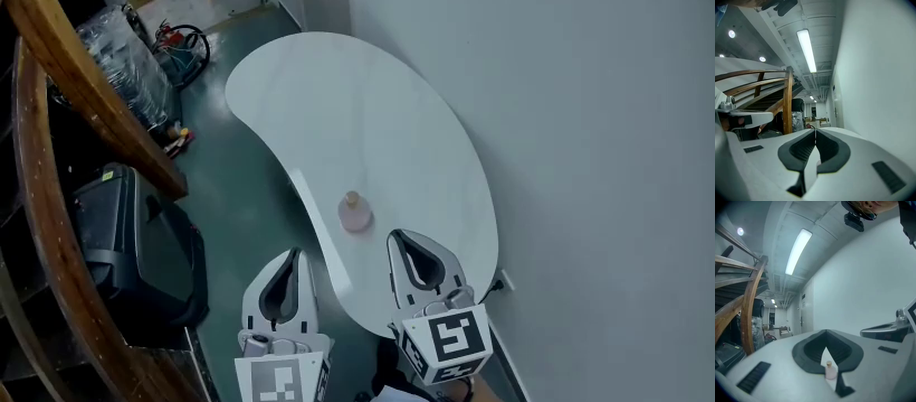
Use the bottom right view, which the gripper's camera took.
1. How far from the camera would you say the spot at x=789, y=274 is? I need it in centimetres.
Around 146.6 cm
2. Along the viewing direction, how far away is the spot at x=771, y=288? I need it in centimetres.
Around 222.4 cm
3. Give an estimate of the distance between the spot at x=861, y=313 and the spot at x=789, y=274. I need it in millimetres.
Around 1727 mm
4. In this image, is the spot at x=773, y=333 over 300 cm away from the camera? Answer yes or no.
Yes
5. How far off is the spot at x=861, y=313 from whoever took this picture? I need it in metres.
Around 0.450 m
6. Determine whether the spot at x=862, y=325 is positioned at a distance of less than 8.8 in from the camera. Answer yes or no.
No
